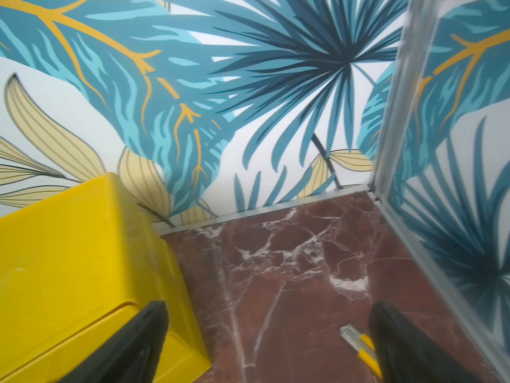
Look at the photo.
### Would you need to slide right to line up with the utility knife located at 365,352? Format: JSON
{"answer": true}

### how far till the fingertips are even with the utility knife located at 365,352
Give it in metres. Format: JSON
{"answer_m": 0.109}

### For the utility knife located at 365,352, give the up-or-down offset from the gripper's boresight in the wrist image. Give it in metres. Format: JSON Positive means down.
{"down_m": 0.231}

